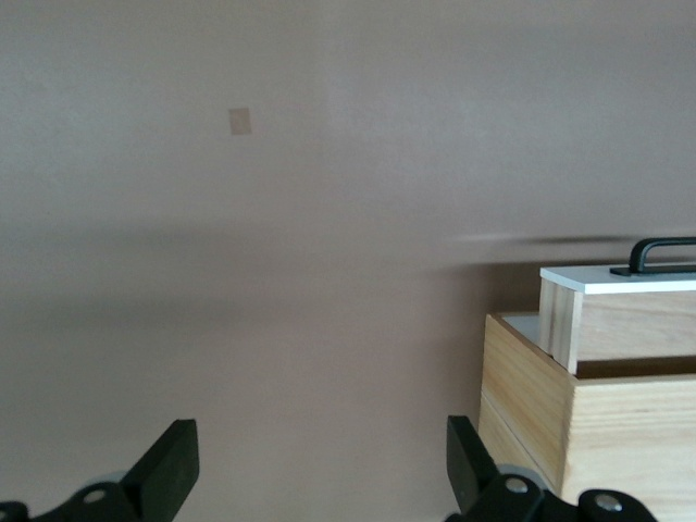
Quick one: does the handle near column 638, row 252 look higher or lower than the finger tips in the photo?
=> The handle near column 638, row 252 is higher in the photo.
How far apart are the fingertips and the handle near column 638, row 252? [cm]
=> Looks like 37.8 centimetres.
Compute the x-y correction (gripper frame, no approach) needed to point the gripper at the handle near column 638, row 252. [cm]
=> Move 28.5 centimetres to the right and 5.4 centimetres up.
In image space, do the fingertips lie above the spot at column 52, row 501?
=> Yes.
